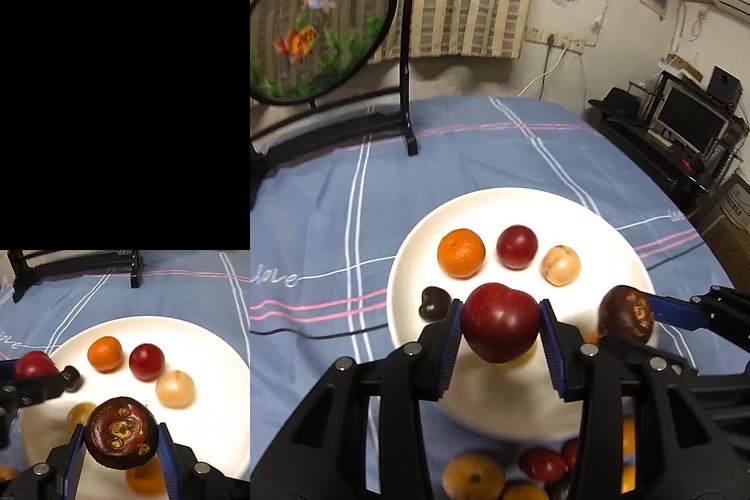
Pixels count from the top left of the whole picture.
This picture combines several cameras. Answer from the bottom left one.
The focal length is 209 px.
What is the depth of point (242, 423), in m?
0.17
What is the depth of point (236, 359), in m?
0.21
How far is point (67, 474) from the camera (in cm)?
7.5
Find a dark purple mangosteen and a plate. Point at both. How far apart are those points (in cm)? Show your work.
Dark purple mangosteen: at (121, 432), depth ≈ 10.8 cm
Plate: at (227, 365), depth ≈ 21.9 cm
Gap in the image plane ≈ 12.9 cm
Depth gap = 21.9 − 10.8 = 11.1 cm
Distance = √(gap in the image plane² + depth gap²) = √(12.9² + 11.1²) = 17.0 cm
